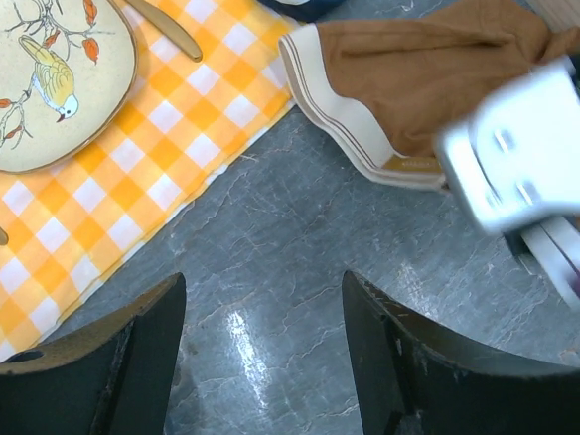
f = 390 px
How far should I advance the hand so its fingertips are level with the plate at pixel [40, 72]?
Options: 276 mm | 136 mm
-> 276 mm
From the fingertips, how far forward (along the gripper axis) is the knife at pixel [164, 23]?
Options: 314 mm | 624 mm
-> 314 mm
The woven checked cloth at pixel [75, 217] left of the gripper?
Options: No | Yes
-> Yes
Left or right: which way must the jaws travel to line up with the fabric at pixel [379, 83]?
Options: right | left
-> right
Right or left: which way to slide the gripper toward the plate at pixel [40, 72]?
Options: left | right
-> left
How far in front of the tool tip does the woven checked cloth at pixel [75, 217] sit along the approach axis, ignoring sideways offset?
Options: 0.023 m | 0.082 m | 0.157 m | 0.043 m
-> 0.157 m
